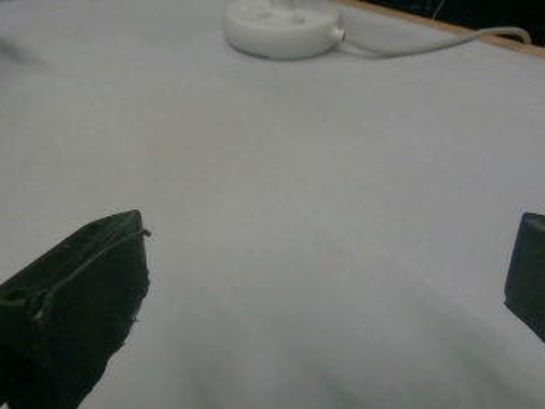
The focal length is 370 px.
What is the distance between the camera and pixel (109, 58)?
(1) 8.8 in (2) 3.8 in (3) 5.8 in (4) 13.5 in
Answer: 4
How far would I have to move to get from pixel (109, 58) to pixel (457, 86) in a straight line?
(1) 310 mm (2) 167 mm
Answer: 1
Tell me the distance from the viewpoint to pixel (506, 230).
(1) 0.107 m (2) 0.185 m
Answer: 2
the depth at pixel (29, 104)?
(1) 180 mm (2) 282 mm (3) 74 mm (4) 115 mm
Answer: 2
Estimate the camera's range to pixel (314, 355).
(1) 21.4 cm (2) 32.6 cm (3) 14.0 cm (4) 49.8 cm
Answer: 3
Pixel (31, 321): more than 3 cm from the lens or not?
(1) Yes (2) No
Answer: 1
